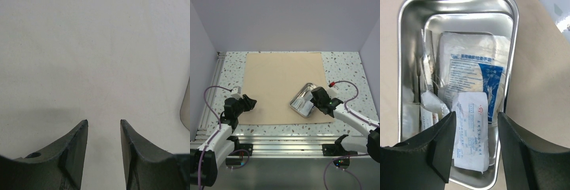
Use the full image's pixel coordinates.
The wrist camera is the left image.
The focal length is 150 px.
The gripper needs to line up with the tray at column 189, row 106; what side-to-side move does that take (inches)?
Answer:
Roughly 6.6 in right.
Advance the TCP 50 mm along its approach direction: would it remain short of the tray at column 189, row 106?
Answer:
yes
